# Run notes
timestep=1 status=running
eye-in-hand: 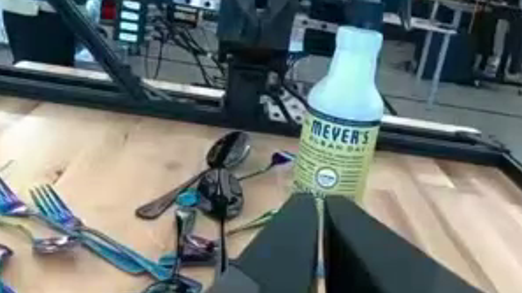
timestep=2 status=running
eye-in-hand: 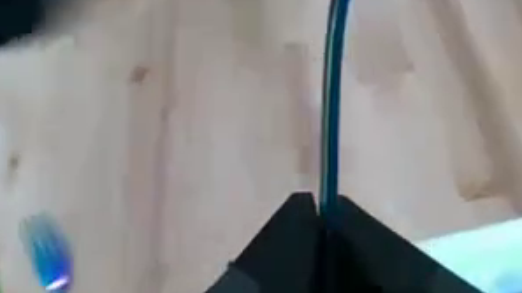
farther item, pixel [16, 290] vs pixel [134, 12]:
Pixel [134, 12].
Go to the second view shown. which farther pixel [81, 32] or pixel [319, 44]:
Pixel [81, 32].
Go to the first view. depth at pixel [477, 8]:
5.13 meters.
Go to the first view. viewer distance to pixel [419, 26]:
5.33 meters.
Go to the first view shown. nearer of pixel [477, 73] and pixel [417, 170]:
Pixel [417, 170].
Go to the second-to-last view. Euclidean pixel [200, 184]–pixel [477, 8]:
5.18 meters.
